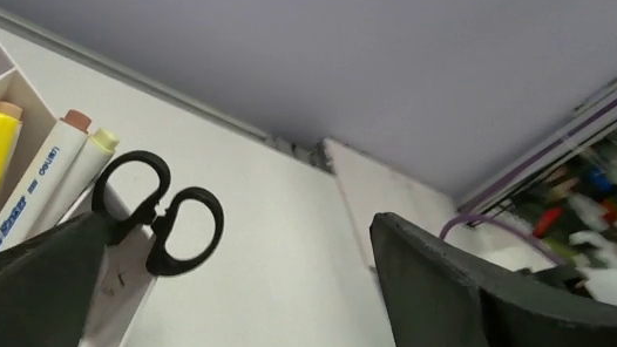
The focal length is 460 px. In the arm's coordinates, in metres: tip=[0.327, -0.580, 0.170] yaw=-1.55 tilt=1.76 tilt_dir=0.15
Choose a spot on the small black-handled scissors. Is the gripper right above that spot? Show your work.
Small black-handled scissors: at (161, 264)
Going straight down, the gripper lands at: (134, 333)
Gap right in the image ≈ 0.002 m
Gap up in the image ≈ 0.030 m
Image right, in the arm's axes = (cos(yaw), sin(yaw)) = (cos(-1.55), sin(-1.55)) = (0.021, -1.000)
Image up, in the arm's axes = (-sin(yaw), cos(yaw)) = (1.000, 0.021)
Move = gap right × image right + gap up × image up = 0.002 × (0.021, -1.000) + 0.030 × (1.000, 0.021) = (0.030, -0.001) m
New position = tip + move = (0.327, -0.580) + (0.030, -0.001) = (0.357, -0.581) m
Length of the move = √(0.030² + (-0.001)²) = 0.030 m
Lined up (within 0.02 m)? 0.030 ≥ 0.02, so no
